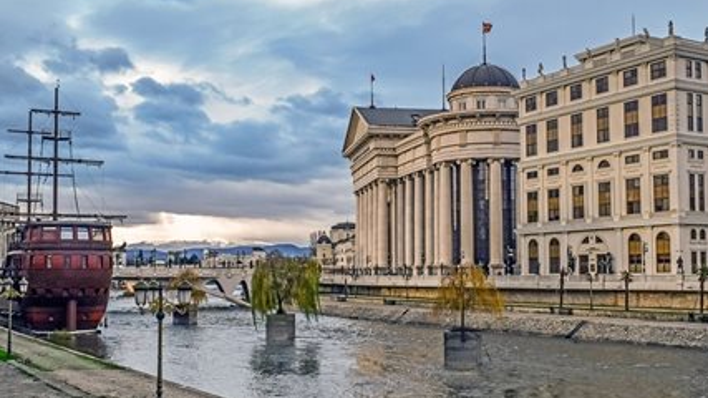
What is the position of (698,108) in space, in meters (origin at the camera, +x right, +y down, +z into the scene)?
(30.94, -8.09, 78.91)

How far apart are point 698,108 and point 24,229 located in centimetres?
6154

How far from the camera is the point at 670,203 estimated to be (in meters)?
78.0

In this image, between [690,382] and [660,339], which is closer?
[690,382]

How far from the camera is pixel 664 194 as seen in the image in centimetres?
7907

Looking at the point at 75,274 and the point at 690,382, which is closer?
the point at 690,382

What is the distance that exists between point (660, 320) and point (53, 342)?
140 ft

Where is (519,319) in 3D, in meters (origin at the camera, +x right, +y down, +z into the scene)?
(12.88, 9.34, 67.87)

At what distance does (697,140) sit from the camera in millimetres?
78234

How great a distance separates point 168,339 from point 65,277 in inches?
373

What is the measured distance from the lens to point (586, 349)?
53589 millimetres

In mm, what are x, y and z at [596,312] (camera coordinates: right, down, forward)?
(18775, 8812, 67681)

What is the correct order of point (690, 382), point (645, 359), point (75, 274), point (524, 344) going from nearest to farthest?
point (690, 382), point (645, 359), point (524, 344), point (75, 274)

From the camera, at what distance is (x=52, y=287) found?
69.7 meters

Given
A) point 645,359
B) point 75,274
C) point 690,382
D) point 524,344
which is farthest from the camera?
point 75,274

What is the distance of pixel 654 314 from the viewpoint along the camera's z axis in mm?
61513

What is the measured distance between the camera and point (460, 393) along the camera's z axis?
3561 centimetres

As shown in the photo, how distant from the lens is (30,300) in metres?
69.8

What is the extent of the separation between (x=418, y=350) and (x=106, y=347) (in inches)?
883

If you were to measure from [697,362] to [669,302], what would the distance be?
72.6 ft

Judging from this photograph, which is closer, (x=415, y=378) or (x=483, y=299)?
(x=415, y=378)

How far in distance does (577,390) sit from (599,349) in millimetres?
18199

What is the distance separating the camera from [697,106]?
3102 inches
